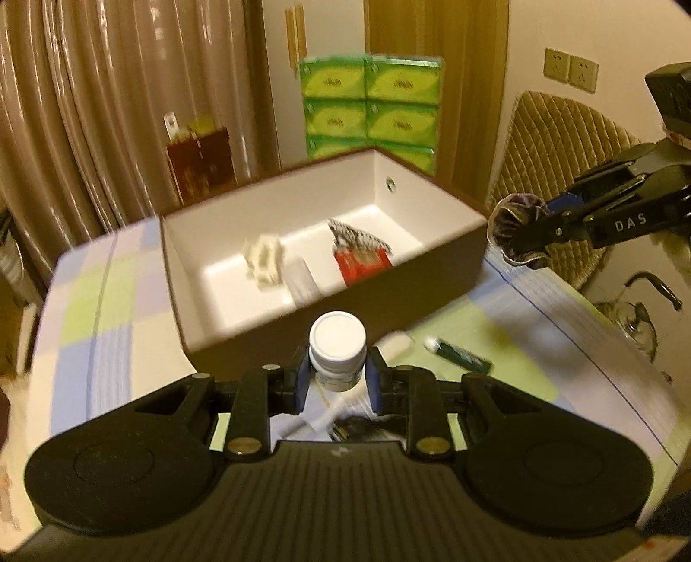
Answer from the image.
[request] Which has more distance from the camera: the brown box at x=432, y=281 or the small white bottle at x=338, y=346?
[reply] The brown box
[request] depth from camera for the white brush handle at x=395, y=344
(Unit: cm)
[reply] 32.5 centimeters
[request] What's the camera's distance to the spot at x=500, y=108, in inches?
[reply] 31.1 inches
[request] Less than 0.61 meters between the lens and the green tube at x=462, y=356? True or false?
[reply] True
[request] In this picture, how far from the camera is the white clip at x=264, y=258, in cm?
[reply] 41.6 centimeters
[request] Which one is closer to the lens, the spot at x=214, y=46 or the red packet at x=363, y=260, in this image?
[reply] The red packet at x=363, y=260
